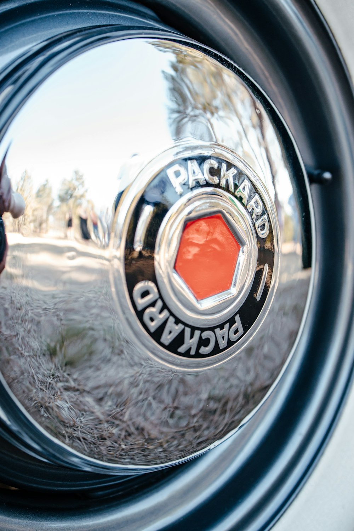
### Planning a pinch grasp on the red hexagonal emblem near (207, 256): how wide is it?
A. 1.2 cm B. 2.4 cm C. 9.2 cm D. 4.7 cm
D

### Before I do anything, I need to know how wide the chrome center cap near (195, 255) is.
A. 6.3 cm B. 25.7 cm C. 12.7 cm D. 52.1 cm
C

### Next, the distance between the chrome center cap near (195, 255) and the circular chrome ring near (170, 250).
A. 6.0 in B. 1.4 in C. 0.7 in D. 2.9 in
C

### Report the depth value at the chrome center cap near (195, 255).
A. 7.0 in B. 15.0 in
B

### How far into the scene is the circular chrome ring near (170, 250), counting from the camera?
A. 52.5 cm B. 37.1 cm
B

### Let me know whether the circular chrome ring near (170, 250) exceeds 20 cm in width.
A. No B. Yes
A

